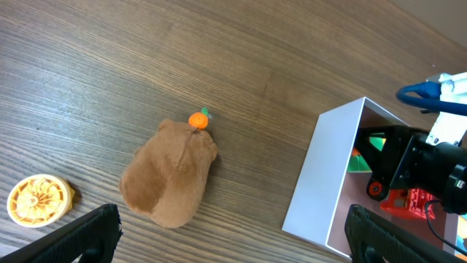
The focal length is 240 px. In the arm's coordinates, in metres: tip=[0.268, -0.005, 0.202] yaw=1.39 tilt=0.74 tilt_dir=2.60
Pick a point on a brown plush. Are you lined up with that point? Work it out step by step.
Brown plush: pixel (163, 182)
Where the gripper would land if lowered vertically: (188, 198)
Offset right in the picture: about -0.024 m
Offset up in the picture: about 0.015 m
Picture right, in the arm's axes = (cos(yaw), sin(yaw)) = (cos(1.39), sin(1.39)) = (0.180, 0.984)
Picture up, in the arm's axes = (-sin(yaw), cos(yaw)) = (-0.984, 0.180)
Move = offset right * picture right + offset up * picture up = -0.024 * (0.180, 0.984) + 0.015 * (-0.984, 0.180) = (-0.019, -0.021) m
Target = tip + move = (0.268, -0.005) + (-0.019, -0.021) = (0.249, -0.026) m
Length of the move = sqrt((-0.019)^2 + (-0.021)^2) = 0.028 m
Lined up (within 0.02 m)? 0.028 >= 0.02, so no
